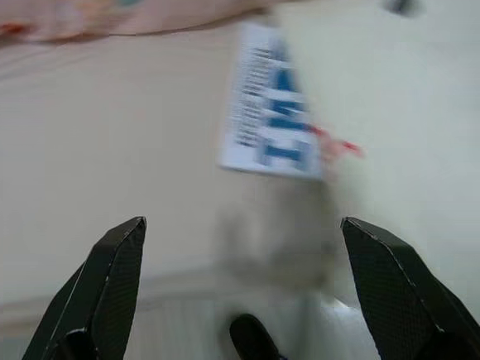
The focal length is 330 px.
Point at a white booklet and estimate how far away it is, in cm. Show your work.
Pixel: (274, 113)
Edges: (270, 174), (285, 44)
Size in pixels = √((285 - 270)² + (174 - 44)²) = 131 px
Real size ≈ 12.0 cm
Depth = focal length × real size / size in pixels = 330 × 12.0 / 131 = 30.2 cm
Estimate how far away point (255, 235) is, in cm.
27.7
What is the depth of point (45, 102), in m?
0.348
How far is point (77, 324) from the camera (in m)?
0.065
